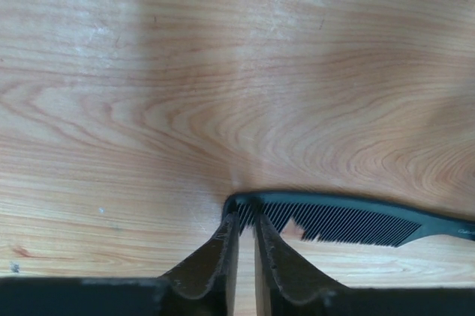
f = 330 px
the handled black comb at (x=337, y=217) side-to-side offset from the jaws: 4.6 cm right.
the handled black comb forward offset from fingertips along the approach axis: 0.9 cm.
